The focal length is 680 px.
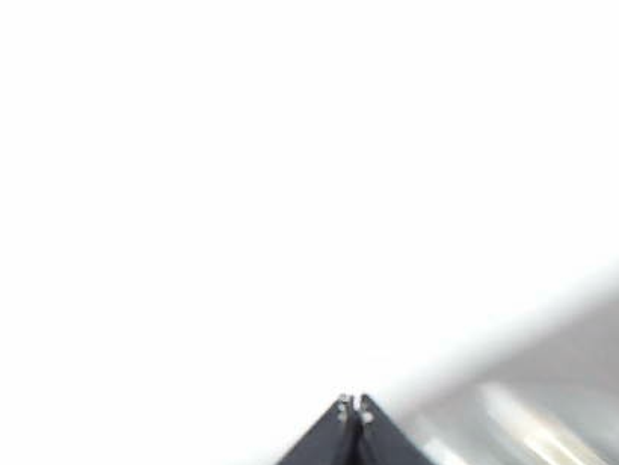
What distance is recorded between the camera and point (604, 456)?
52.8cm

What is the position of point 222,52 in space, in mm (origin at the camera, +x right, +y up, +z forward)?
(-90, 189, 745)

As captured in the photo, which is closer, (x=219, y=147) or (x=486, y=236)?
(x=219, y=147)

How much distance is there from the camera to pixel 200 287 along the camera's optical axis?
0.800m

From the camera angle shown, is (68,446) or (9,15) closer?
(9,15)

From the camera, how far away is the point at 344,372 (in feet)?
2.932

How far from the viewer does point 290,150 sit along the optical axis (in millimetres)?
800

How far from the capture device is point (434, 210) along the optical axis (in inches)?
35.05

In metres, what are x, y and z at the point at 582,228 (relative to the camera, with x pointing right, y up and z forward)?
(0.400, 0.006, 0.986)

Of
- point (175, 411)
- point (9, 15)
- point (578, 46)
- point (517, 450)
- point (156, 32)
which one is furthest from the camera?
point (578, 46)

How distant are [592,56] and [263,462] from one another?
695 millimetres

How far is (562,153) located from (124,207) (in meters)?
0.587

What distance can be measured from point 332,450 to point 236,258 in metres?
0.711

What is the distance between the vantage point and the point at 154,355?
2.611 feet

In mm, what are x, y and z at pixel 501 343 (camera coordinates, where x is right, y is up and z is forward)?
(280, -161, 974)

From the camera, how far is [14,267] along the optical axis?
2.374ft

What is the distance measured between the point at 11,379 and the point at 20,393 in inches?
0.72

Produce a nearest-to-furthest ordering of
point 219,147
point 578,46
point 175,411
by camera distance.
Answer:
point 219,147, point 175,411, point 578,46

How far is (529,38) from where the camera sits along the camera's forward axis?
88.1 cm

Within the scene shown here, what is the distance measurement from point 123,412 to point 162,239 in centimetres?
20.8

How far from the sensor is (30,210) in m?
0.717

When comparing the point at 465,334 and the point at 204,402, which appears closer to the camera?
the point at 204,402

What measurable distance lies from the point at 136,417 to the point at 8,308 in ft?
0.620
